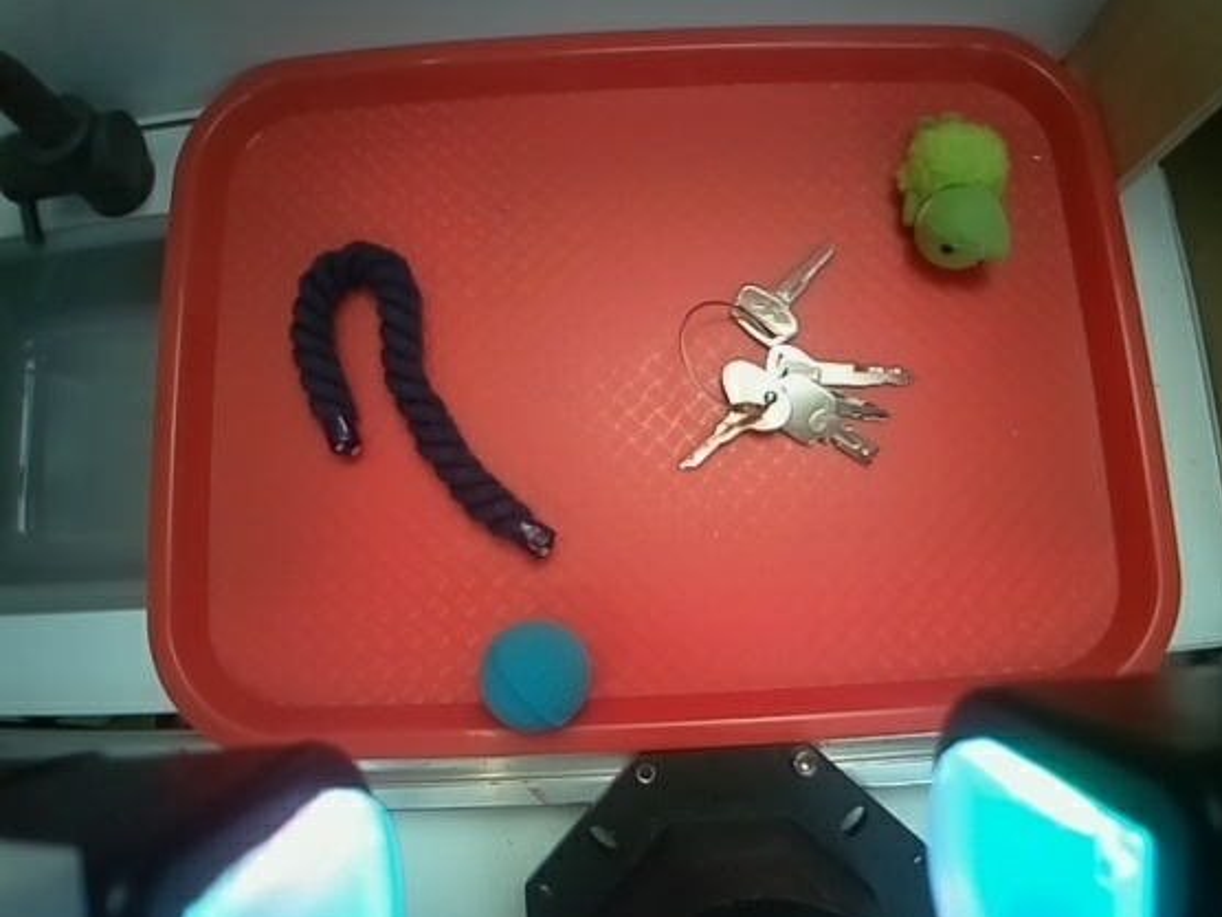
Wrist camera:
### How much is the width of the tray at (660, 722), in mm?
437 mm.

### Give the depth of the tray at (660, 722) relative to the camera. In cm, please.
28.9 cm.

